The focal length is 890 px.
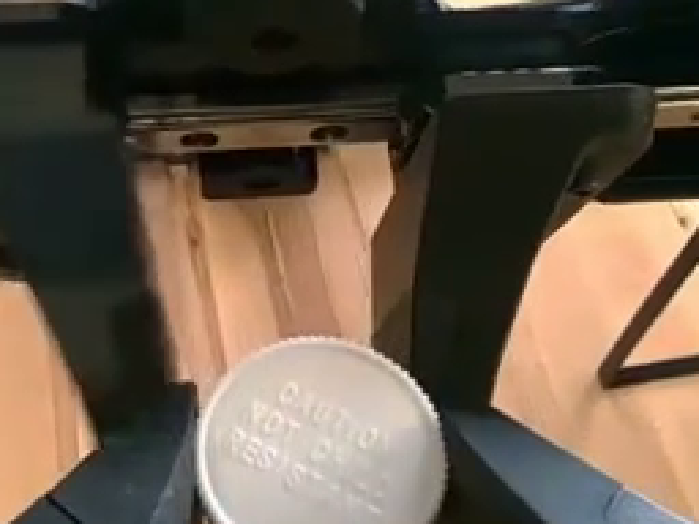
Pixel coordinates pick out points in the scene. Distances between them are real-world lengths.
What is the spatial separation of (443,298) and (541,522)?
0.191 ft

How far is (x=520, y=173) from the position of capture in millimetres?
124

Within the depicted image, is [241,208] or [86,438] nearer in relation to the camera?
[86,438]

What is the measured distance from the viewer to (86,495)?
71mm

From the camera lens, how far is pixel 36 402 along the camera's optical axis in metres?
0.48

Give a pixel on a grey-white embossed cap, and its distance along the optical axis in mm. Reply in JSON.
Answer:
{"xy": [315, 489], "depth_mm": 87}

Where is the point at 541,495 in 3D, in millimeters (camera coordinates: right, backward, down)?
(16, -76, 20)

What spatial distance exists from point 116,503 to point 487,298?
7.2cm

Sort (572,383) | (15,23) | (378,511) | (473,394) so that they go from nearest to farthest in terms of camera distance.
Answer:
1. (378,511)
2. (15,23)
3. (473,394)
4. (572,383)

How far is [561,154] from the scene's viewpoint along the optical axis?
0.412ft

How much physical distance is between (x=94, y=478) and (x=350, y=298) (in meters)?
0.46

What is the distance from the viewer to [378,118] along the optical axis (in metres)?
0.13

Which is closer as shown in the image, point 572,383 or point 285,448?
point 285,448

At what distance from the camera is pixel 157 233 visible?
550mm

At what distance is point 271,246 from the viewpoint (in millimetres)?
549

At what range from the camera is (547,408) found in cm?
50.4

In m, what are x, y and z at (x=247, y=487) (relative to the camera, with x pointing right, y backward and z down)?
(-0.010, -0.086, 0.022)

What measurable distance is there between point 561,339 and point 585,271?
0.05 m
